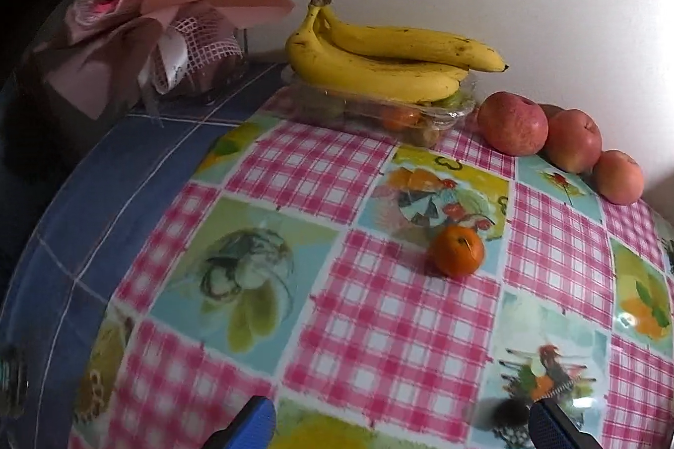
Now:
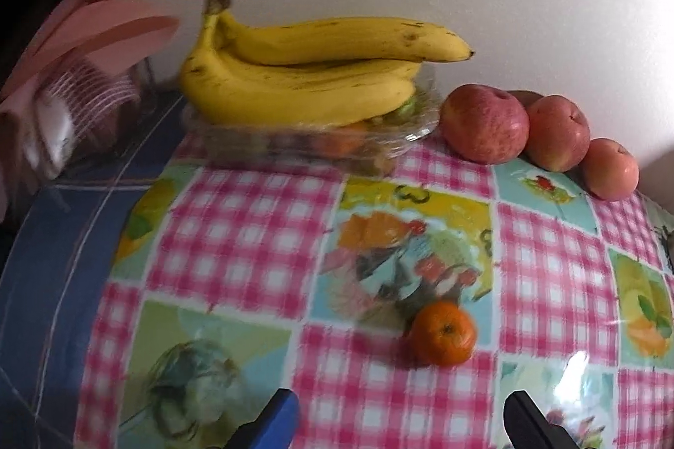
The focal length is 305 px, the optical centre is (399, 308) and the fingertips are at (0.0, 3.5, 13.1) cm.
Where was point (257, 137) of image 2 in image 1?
[337, 98]
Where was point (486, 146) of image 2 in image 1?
[510, 137]
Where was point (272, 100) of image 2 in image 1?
[354, 73]
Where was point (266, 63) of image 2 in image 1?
[351, 51]
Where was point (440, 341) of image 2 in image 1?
[454, 247]
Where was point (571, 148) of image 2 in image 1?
[582, 150]
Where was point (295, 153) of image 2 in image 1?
[362, 120]
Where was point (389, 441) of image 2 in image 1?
[401, 328]
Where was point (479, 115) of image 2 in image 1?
[507, 113]
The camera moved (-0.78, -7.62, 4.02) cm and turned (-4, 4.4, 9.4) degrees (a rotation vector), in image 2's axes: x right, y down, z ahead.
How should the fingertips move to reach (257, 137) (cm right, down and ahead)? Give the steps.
In image 1: (337, 98)
Lens distortion: too large to triangulate
Depth by eye ~ 17.3 cm
Right of the camera ~ -10.0 cm
Down from the camera ~ -12.1 cm
Offset = (right, down, depth) - fingertips = (-10.0, -12.1, 17.3) - (0.0, 3.5, 13.1) = (-10.0, -15.6, 4.2) cm
Is that point where the fingertips would close? no
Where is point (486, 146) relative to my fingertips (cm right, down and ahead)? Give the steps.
In image 1: (510, 137)
Lens distortion: too large to triangulate
Depth by eye ~ 21.6 cm
Right of the camera ~ 7.1 cm
Down from the camera ~ -13.2 cm
Offset = (right, down, depth) - fingertips = (7.1, -13.2, 21.6) - (0.0, 3.5, 13.1) = (7.1, -16.7, 8.5) cm
Is that point where the fingertips would close? no
